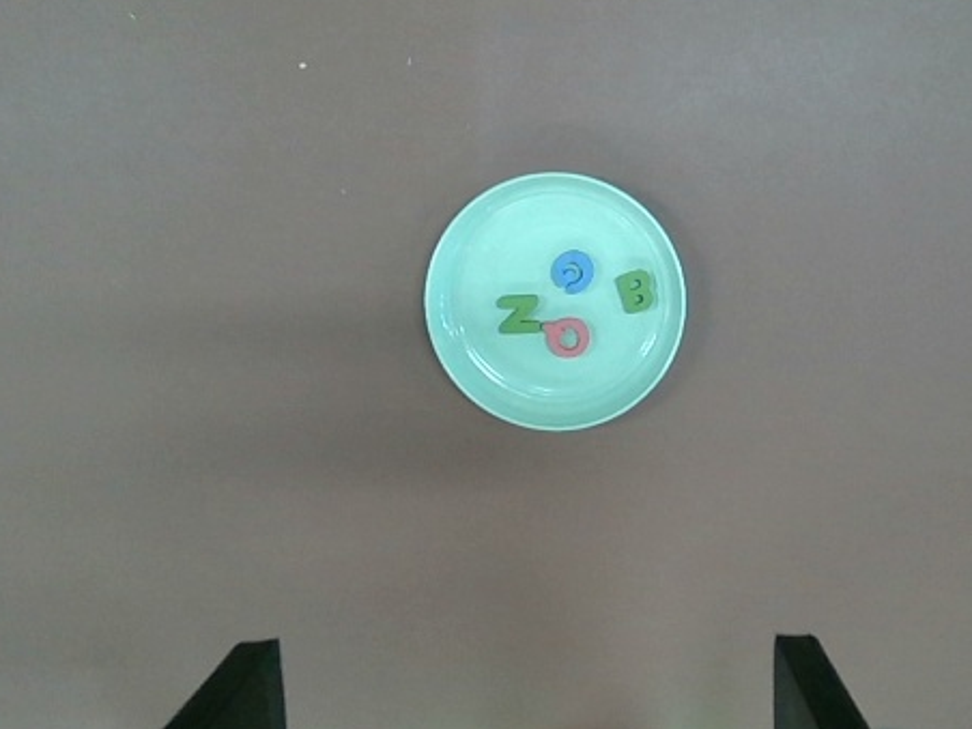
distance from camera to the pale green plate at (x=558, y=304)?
65.2 centimeters.
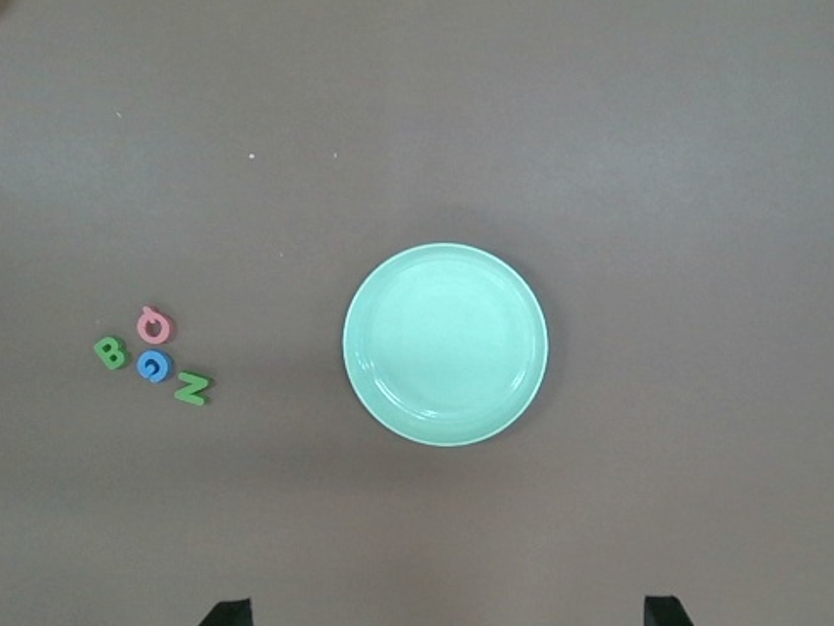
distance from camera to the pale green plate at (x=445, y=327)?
65.7 centimeters.
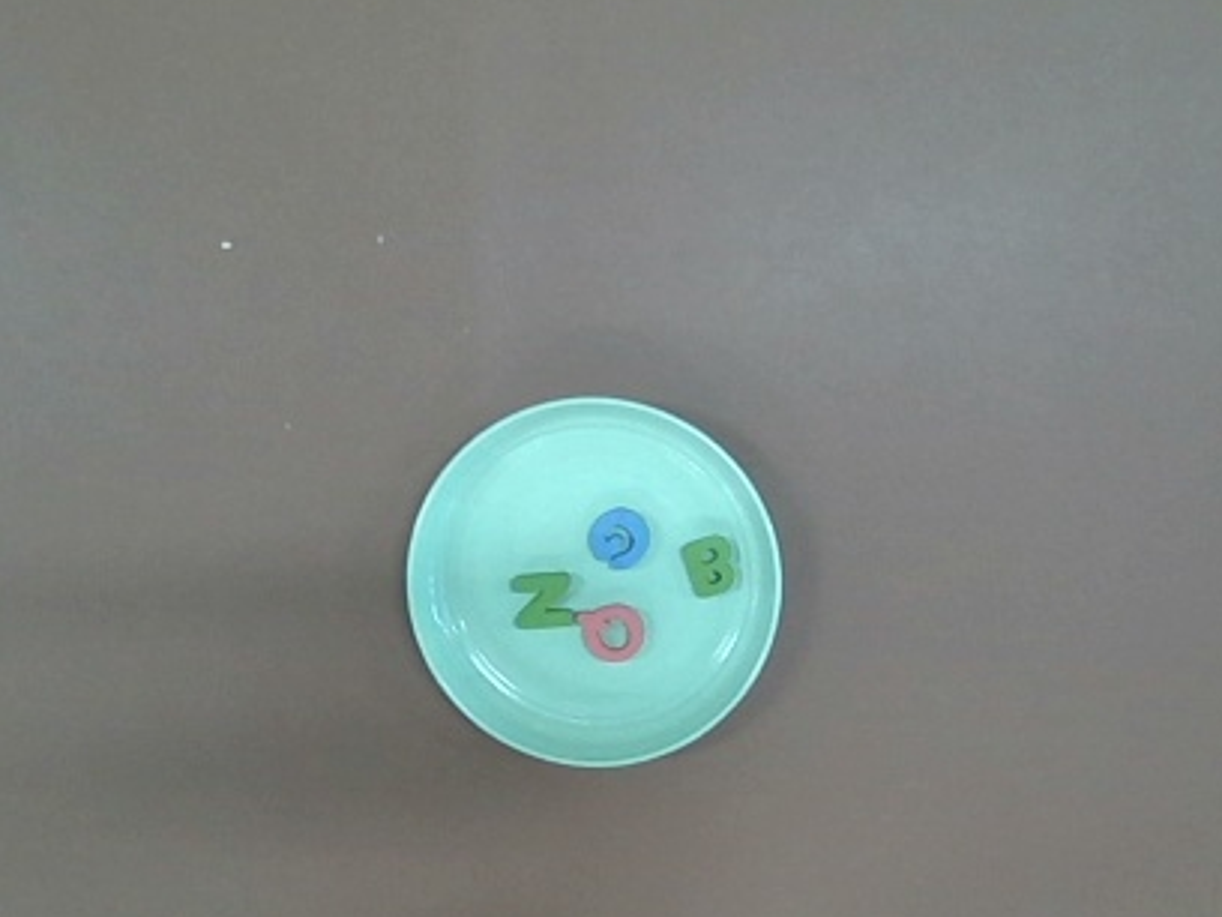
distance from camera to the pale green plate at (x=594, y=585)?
63.4 centimeters.
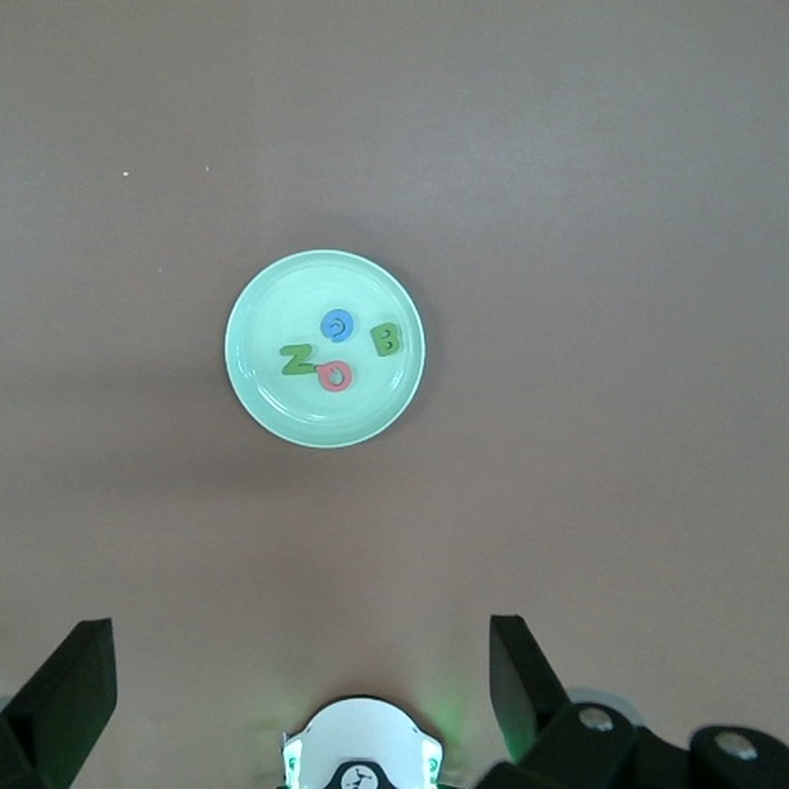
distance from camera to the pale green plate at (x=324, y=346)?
65.0 centimeters.
